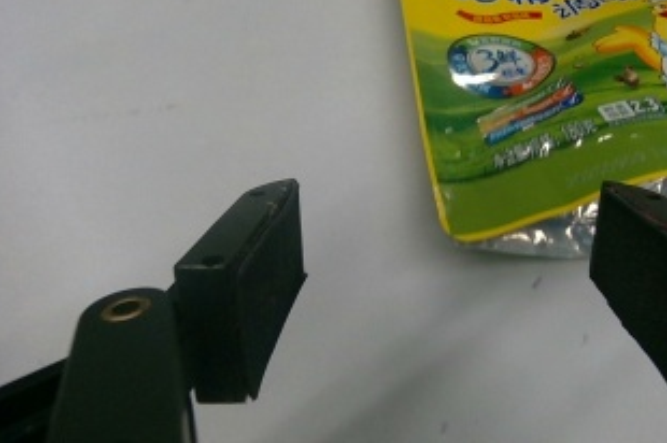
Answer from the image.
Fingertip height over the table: 0.045 m
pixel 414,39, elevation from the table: 0.019 m
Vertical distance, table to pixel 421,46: 0.018 m
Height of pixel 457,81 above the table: 0.017 m
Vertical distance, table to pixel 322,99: 0.000 m
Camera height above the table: 0.145 m
